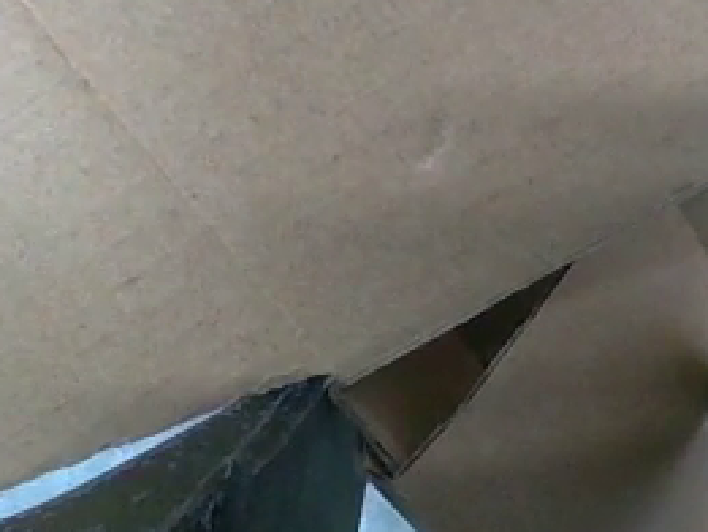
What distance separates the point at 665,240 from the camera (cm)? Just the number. 15.8
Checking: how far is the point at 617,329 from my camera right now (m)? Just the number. 0.157
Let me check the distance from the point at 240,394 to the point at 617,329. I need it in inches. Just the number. 2.3
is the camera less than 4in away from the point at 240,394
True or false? False
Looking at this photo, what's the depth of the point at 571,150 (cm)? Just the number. 12.5
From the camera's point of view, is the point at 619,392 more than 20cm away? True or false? False
